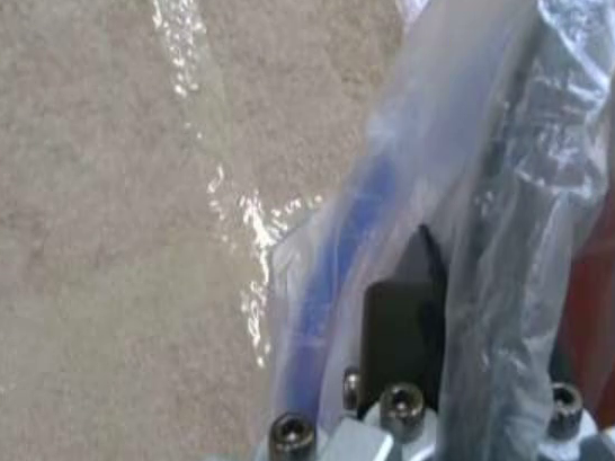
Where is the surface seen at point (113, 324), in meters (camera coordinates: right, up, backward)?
(-0.141, -0.053, -0.431)

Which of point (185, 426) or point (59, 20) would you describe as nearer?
point (185, 426)

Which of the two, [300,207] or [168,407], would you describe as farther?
[300,207]

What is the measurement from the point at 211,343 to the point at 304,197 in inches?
5.03

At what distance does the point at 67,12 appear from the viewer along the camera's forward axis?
19.25 inches

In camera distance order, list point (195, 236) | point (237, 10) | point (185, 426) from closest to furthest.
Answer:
point (185, 426) → point (195, 236) → point (237, 10)

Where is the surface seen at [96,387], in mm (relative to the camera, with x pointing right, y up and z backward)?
(-149, -85, -416)

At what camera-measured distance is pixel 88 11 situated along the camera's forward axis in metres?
0.49

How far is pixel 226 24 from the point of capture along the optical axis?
0.53 metres

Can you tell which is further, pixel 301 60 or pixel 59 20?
pixel 301 60

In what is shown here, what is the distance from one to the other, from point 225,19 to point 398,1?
0.18 metres

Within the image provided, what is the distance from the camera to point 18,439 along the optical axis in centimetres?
39.5

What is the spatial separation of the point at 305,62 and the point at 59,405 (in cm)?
30.4

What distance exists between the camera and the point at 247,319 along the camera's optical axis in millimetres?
458

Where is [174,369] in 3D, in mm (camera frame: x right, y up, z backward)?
(-99, -79, -433)

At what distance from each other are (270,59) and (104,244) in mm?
195

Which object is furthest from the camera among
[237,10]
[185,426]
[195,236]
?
[237,10]

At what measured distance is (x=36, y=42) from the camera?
47.5 cm

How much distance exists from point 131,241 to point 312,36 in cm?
22.9

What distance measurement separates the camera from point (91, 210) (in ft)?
1.48

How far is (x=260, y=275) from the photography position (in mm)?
472

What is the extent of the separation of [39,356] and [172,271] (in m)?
0.10

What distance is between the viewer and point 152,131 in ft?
1.58
